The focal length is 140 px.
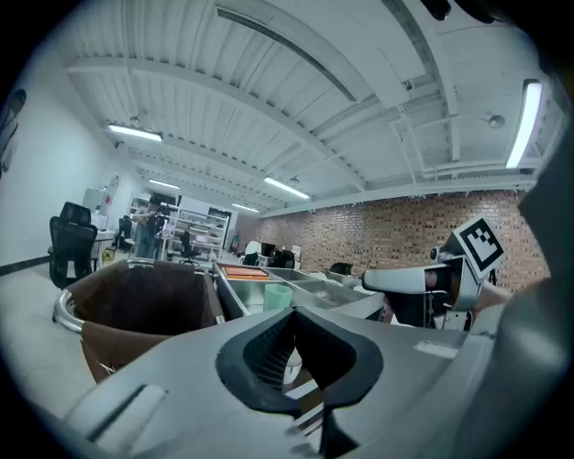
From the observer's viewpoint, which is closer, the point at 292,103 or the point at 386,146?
the point at 292,103

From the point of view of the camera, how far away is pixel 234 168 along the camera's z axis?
2817 millimetres

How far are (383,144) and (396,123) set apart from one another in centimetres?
68.9

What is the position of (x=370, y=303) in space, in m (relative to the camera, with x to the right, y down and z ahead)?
(0.285, 0.251, 0.392)

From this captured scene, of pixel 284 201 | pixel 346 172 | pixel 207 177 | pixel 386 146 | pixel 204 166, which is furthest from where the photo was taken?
pixel 284 201

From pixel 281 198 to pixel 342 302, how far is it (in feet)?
14.016

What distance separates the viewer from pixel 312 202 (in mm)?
3781

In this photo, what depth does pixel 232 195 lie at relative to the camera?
4.628m

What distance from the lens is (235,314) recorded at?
0.723 ft

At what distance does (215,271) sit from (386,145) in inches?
98.60

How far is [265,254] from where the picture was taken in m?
4.105

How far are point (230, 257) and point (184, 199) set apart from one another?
2.554 meters

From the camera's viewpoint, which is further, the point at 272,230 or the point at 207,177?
the point at 272,230

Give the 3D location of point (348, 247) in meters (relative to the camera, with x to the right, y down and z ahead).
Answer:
(1.301, 0.383, 2.751)

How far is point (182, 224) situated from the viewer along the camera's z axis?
12.874 feet

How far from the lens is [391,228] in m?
2.164

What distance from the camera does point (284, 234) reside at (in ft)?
14.337

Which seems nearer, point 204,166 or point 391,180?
point 391,180

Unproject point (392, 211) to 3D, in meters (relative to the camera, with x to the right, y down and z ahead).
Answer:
(1.963, -0.350, 2.198)

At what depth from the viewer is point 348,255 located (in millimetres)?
2701

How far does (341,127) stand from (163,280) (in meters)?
2.311

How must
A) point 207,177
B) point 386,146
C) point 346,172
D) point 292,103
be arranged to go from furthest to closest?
point 207,177, point 346,172, point 386,146, point 292,103

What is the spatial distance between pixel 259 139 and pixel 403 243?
303.1 centimetres
